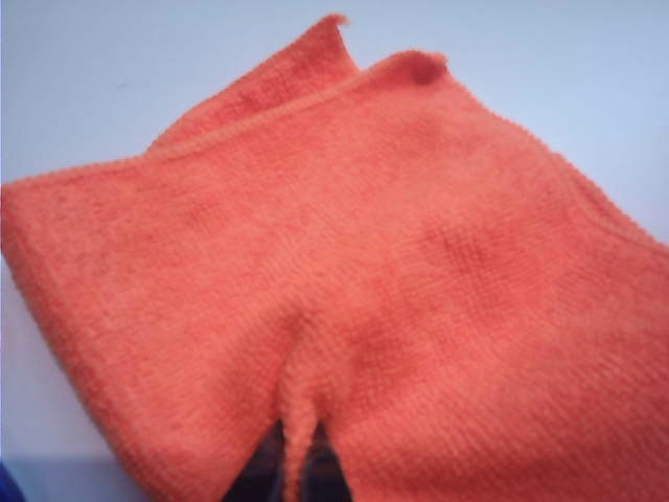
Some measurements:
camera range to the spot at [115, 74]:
17.7 cm
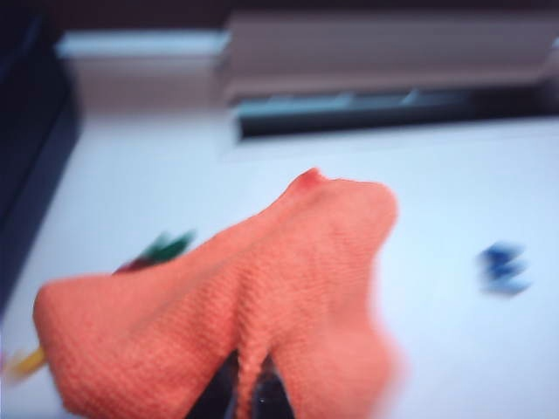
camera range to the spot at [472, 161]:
35.5 cm
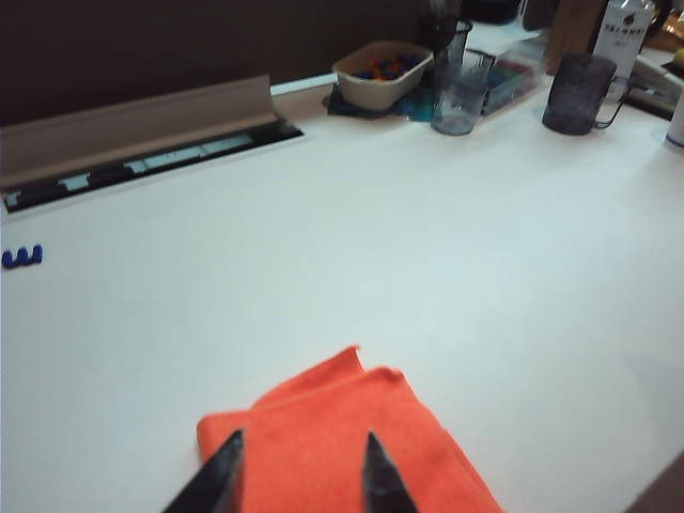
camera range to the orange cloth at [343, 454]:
32.2 cm
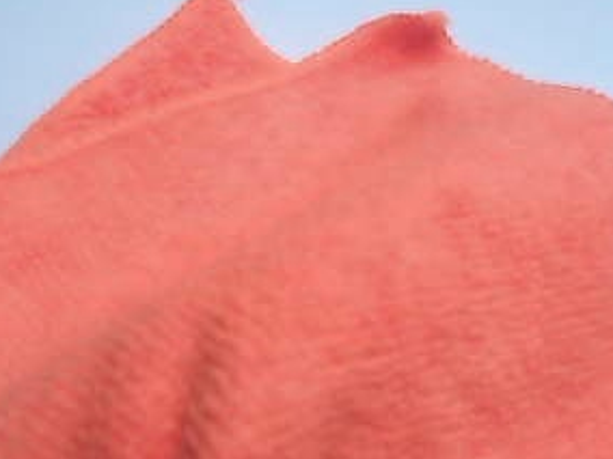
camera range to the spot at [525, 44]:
22.5 cm
